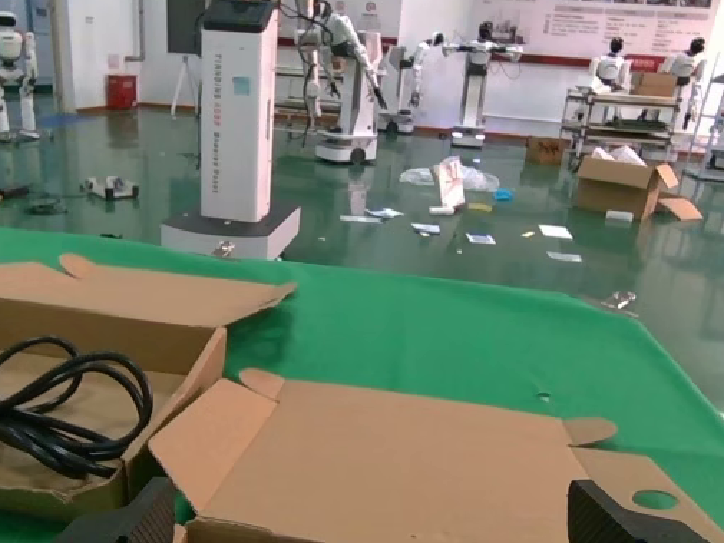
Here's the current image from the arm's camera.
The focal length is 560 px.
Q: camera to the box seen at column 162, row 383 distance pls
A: 0.49 m or so.
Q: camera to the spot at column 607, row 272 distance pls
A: 3.30 m or so.
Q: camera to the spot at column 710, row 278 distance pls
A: 3.36 m or so.
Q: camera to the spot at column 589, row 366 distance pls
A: 0.60 m or so.
